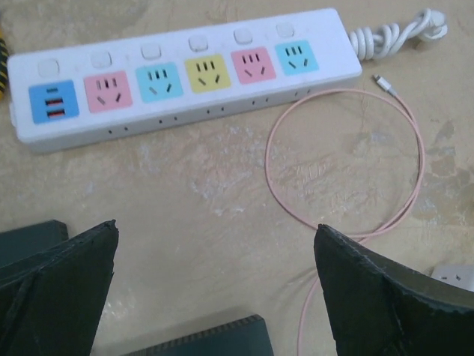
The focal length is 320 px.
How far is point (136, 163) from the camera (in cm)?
27.7
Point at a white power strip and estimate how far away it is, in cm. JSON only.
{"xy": [101, 91], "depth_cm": 26.0}
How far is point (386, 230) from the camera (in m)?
0.285
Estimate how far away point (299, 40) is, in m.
0.298
